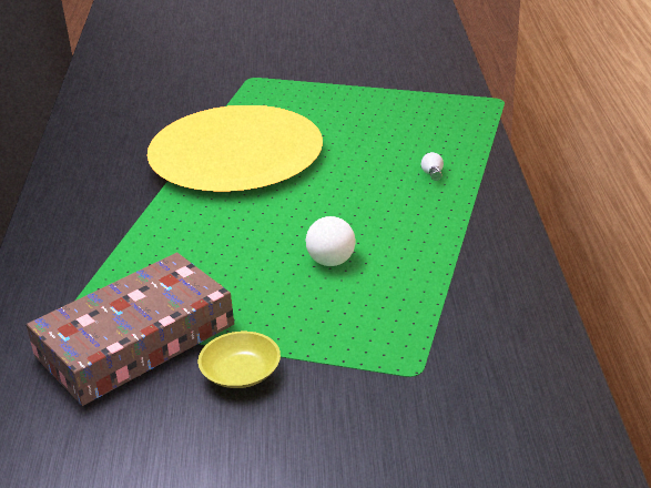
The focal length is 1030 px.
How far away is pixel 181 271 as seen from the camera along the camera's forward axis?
106.4 centimetres

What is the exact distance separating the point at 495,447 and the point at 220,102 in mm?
753

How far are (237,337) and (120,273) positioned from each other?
0.646 feet

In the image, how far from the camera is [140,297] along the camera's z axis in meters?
1.029

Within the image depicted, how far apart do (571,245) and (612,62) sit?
0.448m

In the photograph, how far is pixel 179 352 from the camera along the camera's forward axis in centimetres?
101.9

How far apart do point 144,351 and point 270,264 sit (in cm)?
20.6

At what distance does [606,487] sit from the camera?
2.815ft

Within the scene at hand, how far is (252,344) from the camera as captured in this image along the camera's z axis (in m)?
1.013

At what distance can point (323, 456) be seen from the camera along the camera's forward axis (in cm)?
90.1

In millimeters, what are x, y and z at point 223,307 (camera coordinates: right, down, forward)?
(-103, 64, 1034)

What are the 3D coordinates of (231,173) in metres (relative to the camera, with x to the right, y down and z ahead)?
(-0.119, -0.089, 1.299)

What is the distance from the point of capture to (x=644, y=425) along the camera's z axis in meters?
1.609

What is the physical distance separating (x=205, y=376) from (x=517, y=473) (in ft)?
0.978

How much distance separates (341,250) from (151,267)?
0.201 m

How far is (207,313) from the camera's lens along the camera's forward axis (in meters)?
1.022

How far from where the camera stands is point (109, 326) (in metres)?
0.994

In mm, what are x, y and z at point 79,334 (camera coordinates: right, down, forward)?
(-236, 87, 986)
